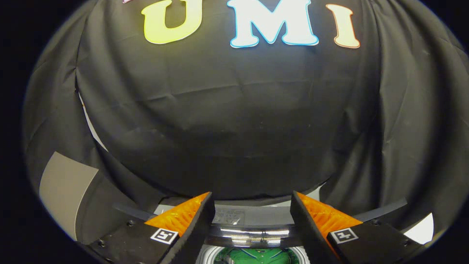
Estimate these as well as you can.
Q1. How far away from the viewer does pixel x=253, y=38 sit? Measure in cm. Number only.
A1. 51.4

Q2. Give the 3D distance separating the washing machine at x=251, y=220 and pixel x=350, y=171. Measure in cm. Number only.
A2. 84.5

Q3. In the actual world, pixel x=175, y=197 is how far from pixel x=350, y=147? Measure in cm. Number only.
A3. 128.7

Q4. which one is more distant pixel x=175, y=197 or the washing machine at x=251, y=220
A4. pixel x=175, y=197

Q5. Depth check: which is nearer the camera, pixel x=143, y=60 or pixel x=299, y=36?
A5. pixel x=299, y=36

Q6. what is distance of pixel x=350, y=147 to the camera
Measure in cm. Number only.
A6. 77.2

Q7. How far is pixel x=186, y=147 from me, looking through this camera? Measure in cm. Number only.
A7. 77.0

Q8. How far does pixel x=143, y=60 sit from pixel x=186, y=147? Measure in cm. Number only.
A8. 54.1

